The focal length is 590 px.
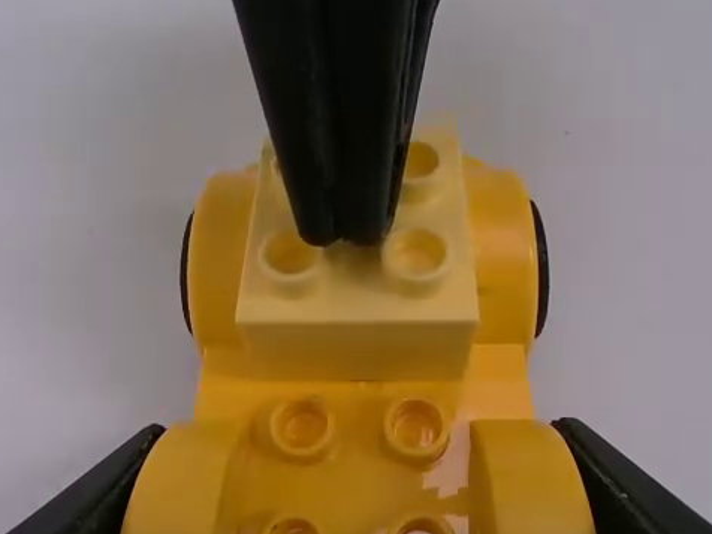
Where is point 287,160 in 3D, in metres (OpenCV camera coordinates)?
(-0.008, -0.013, 0.072)

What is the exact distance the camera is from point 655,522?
63mm

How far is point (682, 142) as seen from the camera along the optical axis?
0.142 metres

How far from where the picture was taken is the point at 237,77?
16.2cm

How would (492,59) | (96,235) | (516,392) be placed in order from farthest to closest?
(492,59)
(96,235)
(516,392)

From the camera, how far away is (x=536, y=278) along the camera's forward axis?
3.62 inches

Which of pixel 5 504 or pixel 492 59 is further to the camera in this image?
pixel 492 59

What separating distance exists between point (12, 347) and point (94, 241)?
0.028 m

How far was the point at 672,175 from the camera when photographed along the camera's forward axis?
5.36 inches

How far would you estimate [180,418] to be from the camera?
11.0 cm

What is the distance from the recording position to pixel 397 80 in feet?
0.214

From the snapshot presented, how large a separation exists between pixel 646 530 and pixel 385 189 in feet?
0.160

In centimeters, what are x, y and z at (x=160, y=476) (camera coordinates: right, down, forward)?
(-2.4, 2.6, 7.4)

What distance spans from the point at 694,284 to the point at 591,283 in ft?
0.070

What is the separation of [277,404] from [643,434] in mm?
66

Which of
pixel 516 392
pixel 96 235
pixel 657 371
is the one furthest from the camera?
pixel 96 235

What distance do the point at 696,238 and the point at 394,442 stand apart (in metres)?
0.087

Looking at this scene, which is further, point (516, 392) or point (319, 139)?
point (516, 392)

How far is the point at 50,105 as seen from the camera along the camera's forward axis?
0.158 m

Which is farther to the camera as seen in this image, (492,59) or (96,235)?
(492,59)

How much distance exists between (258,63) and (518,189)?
0.052m

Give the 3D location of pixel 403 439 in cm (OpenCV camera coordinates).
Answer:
(0.7, 2.5, 8.6)

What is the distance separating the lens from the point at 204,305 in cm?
9.4
